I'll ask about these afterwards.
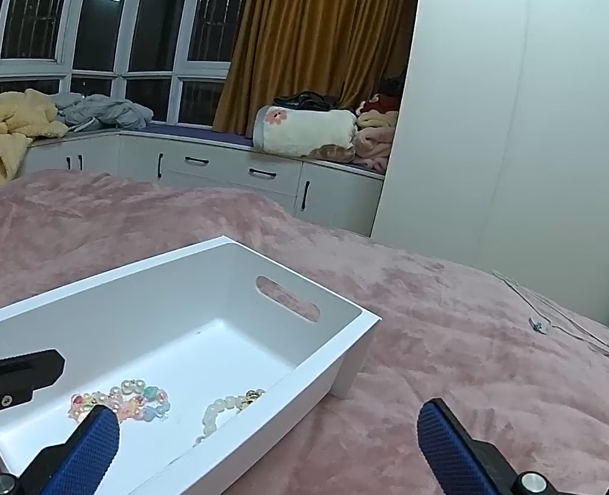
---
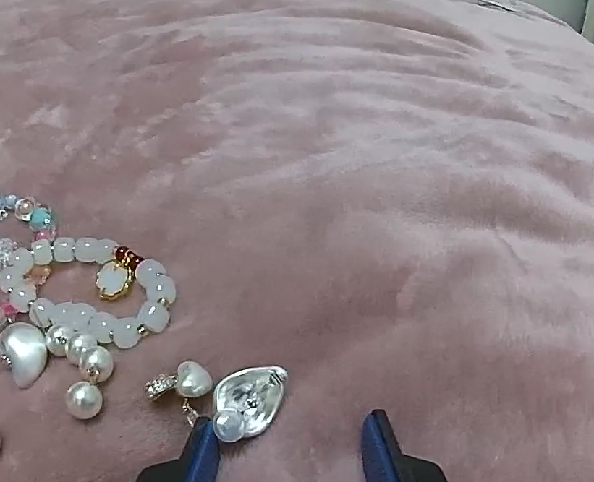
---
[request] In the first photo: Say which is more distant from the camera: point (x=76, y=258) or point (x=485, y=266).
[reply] point (x=485, y=266)
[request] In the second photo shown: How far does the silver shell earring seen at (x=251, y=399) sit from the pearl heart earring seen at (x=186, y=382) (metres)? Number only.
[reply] 0.02
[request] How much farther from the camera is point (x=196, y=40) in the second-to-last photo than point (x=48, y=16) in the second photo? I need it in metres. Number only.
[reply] 1.77
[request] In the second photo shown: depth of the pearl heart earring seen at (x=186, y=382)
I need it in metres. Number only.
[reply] 0.12
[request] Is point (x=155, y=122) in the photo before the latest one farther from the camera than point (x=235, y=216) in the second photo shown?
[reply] yes
